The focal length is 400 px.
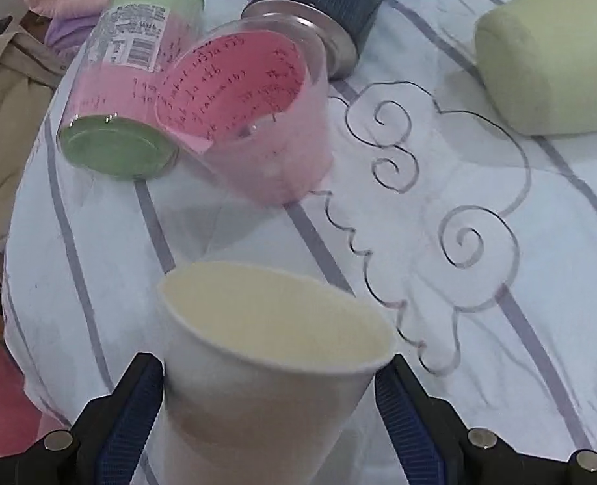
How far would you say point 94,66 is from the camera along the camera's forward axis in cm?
17.1

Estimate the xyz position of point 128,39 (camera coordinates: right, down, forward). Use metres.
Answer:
(-0.086, -0.107, 0.176)

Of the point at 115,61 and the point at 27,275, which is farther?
the point at 27,275

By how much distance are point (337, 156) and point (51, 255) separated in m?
0.18

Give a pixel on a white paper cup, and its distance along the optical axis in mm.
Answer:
(262, 400), 90 mm

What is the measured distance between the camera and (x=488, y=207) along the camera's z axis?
0.544 ft

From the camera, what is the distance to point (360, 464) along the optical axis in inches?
5.70

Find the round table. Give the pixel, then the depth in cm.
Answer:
(568, 335), 13.9 cm

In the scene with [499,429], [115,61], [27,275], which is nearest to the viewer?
[499,429]

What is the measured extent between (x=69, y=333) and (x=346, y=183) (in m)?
0.17

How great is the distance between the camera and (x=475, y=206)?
16.7 centimetres

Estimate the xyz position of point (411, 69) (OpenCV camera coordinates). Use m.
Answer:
(0.062, -0.094, 0.197)

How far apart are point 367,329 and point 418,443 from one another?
0.122 feet

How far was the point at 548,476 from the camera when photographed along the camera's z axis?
6.5cm

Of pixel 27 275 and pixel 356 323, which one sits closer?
pixel 356 323

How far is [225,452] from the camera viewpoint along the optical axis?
9.7 cm

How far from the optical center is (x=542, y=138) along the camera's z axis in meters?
0.17

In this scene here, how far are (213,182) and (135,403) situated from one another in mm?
136

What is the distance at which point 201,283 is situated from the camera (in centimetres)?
11.0
